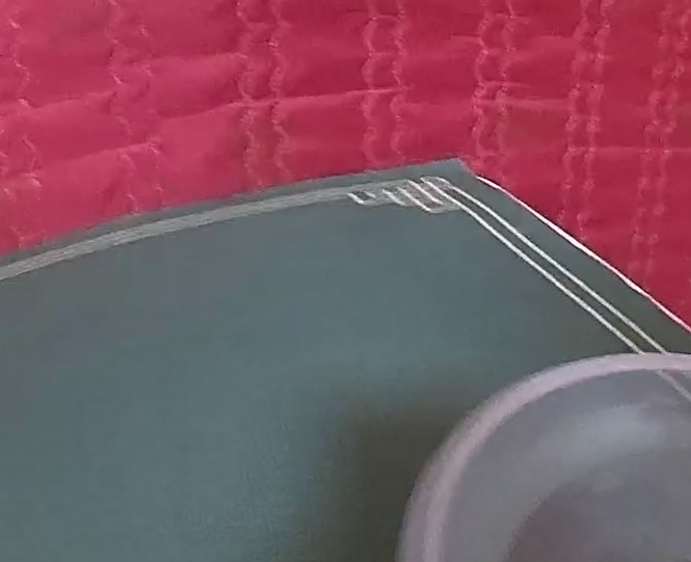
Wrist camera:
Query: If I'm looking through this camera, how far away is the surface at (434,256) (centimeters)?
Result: approx. 41.1 cm
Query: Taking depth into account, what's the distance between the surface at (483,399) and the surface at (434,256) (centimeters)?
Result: approx. 14.7 cm
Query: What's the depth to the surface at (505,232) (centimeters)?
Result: approx. 44.1 cm
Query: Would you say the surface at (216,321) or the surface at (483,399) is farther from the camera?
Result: the surface at (216,321)
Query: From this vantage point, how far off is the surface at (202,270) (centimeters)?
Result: approx. 40.8 cm
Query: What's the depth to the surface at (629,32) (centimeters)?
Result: approx. 55.6 cm
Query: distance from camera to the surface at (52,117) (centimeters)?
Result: approx. 45.5 cm
